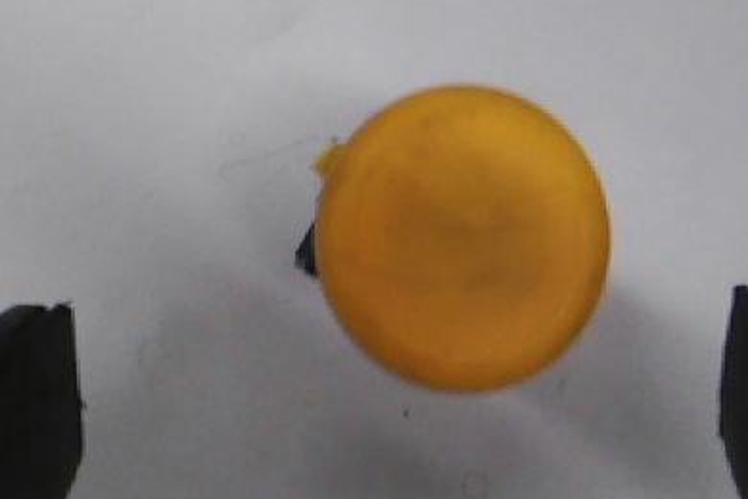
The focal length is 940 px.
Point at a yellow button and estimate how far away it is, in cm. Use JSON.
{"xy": [465, 238], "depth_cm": 12.0}
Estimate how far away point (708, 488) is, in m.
0.194
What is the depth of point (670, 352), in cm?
19.7
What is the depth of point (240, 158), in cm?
19.3
